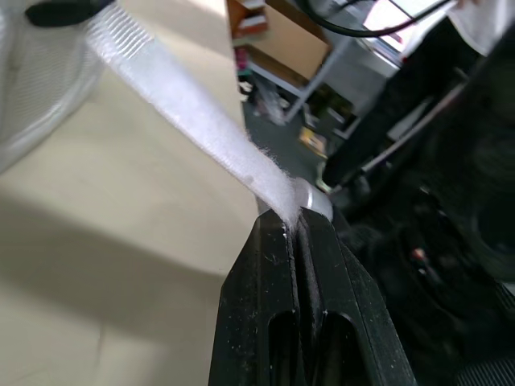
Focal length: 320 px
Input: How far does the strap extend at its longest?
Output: Roughly 64 mm.
